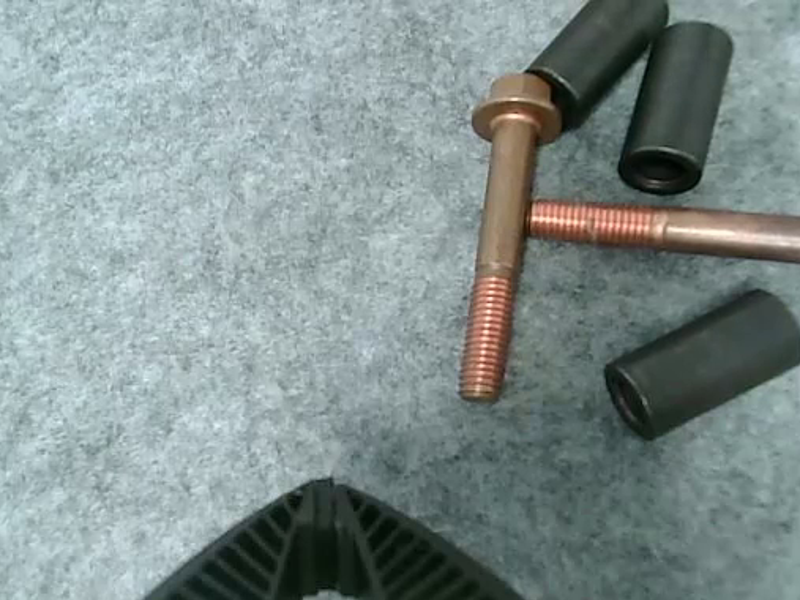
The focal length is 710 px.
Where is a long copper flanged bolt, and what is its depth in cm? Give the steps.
Pixel: (516, 117)
Edge pixels: (504, 372), (519, 74)
Apparent span = sqrt((519 - 504)^2 + (372 - 74)^2) = 298 px
Actual span ≈ 6.8 cm
Depth = focal length * actual span / apparent span = 710 * 6.8 / 298 = 16.2 cm
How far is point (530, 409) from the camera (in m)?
0.16
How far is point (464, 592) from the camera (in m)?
0.10
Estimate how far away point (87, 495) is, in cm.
16.9
